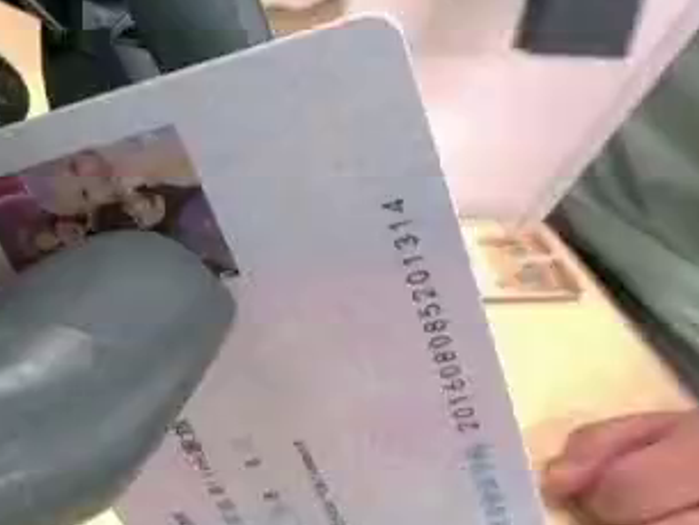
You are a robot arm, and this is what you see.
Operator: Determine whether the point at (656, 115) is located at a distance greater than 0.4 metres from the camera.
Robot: Yes.
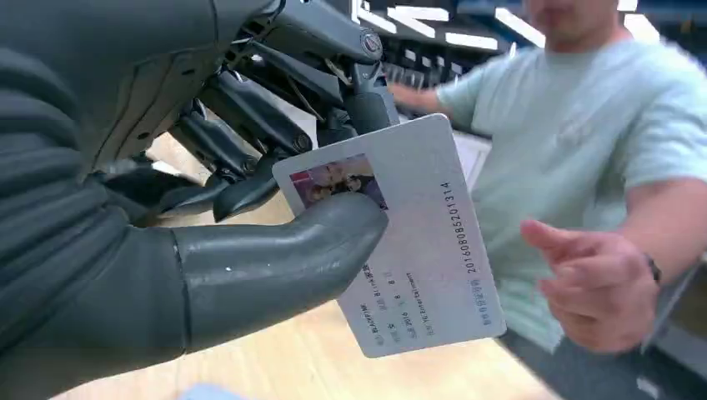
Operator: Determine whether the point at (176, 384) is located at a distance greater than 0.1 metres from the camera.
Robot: Yes.
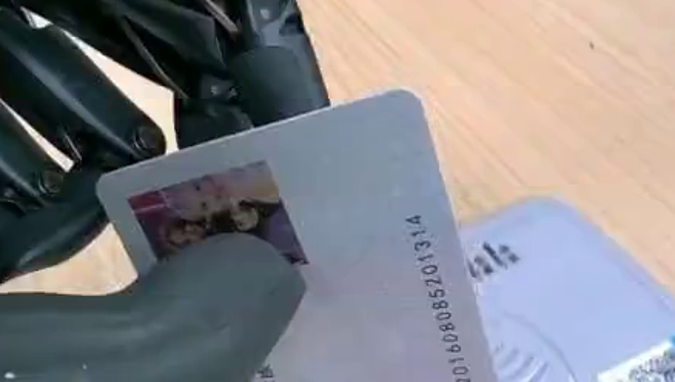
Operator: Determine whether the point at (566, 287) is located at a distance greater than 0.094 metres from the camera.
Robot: Yes.
